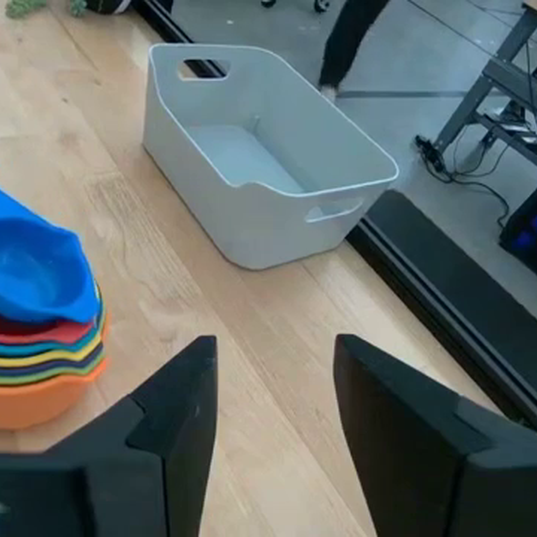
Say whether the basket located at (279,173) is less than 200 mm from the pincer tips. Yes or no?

no

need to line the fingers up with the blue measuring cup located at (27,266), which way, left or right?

left

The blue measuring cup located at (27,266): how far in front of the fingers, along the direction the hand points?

106 mm

